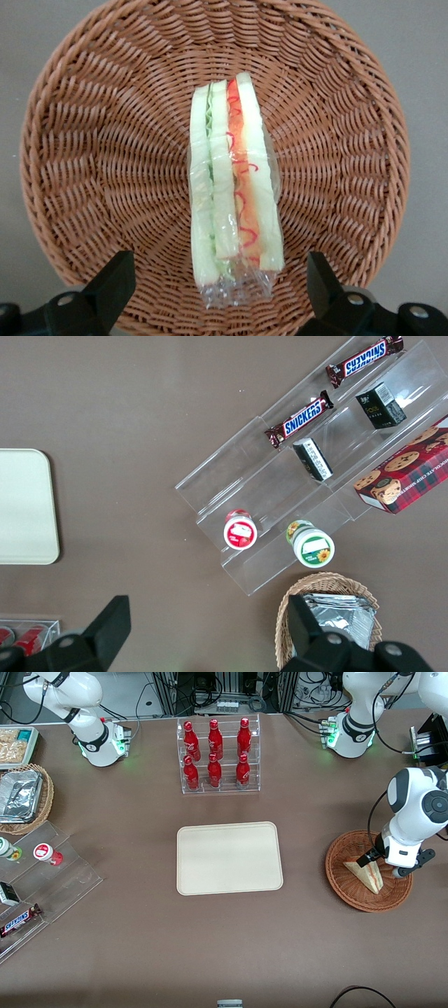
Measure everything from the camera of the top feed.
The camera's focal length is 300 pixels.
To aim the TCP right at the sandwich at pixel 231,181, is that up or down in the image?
Up

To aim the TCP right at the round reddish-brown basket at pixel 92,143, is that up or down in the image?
Up

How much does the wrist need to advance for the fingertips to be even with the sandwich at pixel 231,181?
Roughly 0.4in

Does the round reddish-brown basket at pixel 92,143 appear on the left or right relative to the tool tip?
Left

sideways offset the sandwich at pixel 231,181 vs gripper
Right by 0.2in

